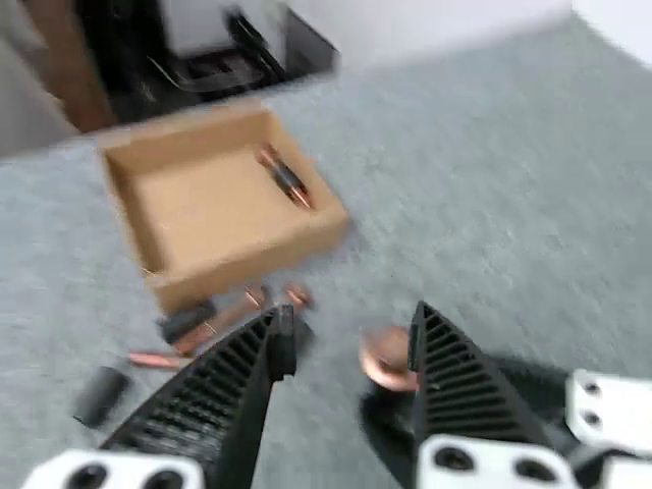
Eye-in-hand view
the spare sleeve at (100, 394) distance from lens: 33.7 centimeters.
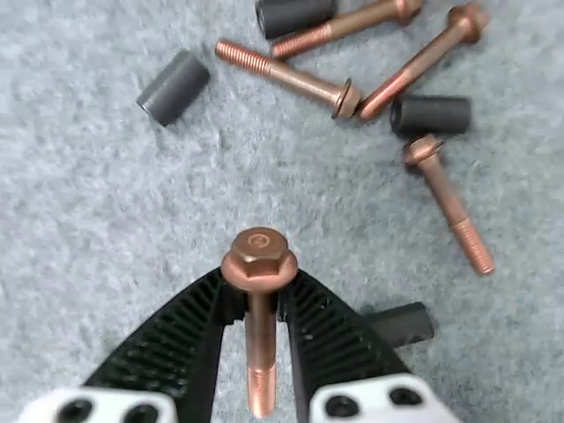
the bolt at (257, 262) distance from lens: 11.1 centimeters.
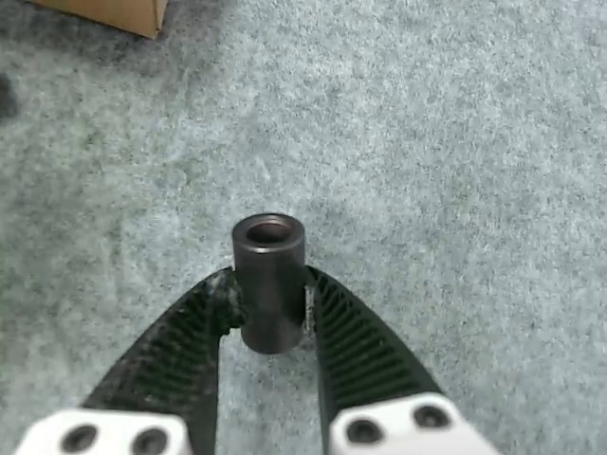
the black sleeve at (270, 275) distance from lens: 11.4 centimeters.
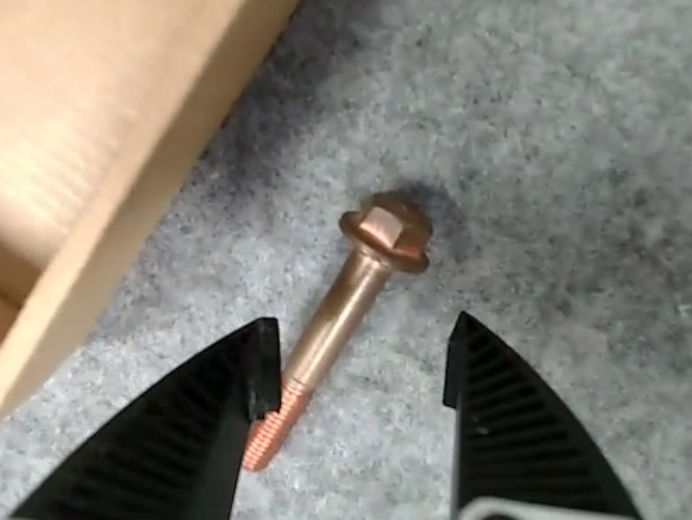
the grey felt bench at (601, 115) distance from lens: 13.3 centimeters.
